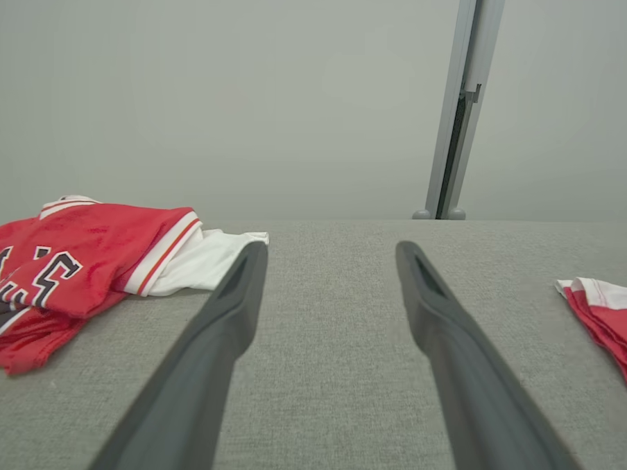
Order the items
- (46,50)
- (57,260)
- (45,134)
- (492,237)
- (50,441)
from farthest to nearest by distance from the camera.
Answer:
(45,134) > (46,50) > (492,237) > (57,260) > (50,441)

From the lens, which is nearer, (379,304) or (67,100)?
(379,304)

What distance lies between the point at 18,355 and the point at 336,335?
20.8cm

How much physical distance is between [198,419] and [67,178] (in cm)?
82.1

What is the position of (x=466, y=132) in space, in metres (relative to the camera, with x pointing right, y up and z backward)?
(0.312, 0.211, -0.663)

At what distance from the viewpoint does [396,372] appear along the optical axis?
0.712ft

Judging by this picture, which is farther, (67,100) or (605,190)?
(605,190)

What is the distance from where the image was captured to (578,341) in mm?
231

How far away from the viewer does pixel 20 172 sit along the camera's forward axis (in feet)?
2.320

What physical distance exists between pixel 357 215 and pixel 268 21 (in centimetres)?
40.3

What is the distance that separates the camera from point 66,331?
0.255 m

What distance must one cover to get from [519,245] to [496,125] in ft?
1.305

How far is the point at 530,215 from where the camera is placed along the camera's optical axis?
0.745m

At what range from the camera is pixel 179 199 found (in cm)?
73.1

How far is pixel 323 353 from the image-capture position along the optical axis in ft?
0.765

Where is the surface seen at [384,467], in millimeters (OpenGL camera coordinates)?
(36, -119, -171)

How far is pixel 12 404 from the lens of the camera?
0.213 meters

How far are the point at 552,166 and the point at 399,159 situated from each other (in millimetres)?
343

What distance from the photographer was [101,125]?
65.8 cm

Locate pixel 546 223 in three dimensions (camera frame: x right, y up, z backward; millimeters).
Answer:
(305, 15, -418)

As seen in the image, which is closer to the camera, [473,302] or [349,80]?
[473,302]

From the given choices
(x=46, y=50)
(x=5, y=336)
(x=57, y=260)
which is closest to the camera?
(x=5, y=336)
